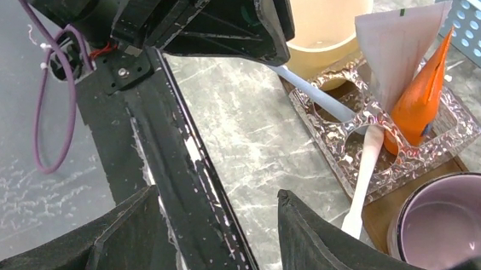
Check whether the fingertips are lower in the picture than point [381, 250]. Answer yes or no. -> No.
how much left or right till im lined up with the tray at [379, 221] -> Right 13.8 cm.
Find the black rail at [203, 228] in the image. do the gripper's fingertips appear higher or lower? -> Higher.
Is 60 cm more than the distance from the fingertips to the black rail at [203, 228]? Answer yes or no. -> Yes.
